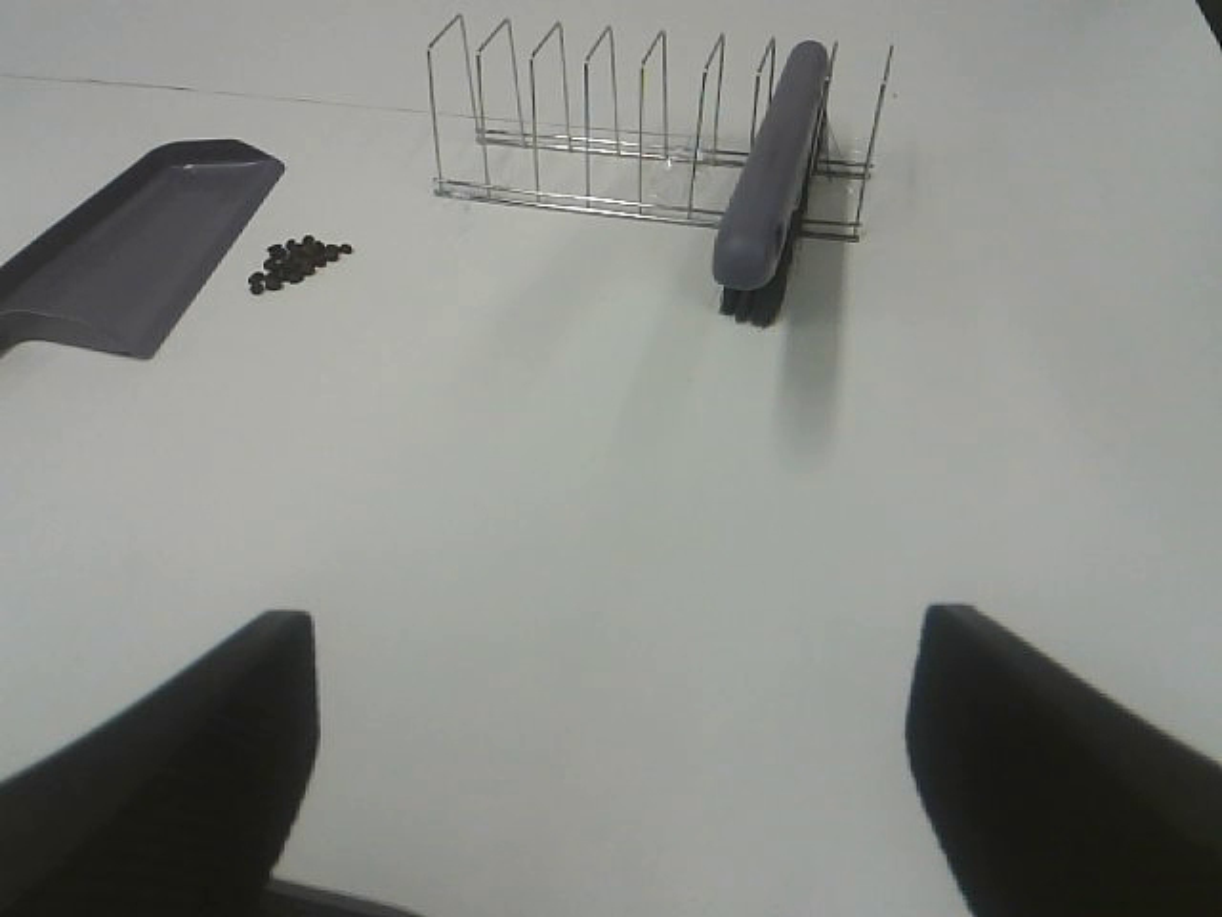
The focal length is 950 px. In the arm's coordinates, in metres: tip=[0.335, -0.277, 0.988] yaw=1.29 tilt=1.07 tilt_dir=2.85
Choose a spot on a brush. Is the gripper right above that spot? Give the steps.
Brush: pixel (770, 174)
Going straight down, the gripper lands: below the image
Gap right in the image ≈ 0.090 m
Gap up in the image ≈ 0.354 m
Image right, in the arm's axes = (cos(yaw), sin(yaw)) = (cos(1.29), sin(1.29)) = (0.277, 0.961)
Image up, in the arm's axes = (-sin(yaw), cos(yaw)) = (-0.961, 0.277)
Move = gap right · image right + gap up · image up = 0.090 · (0.277, 0.961) + 0.354 · (-0.961, 0.277) = (-0.315, 0.185) m
Target = tip + move = (0.335, -0.277) + (-0.315, 0.185) = (0.020, -0.092) m
Distance to move = √((-0.315)² + 0.185²) = 0.365 m
Lined up (within 0.02 m)? 0.365 ≥ 0.02, so no
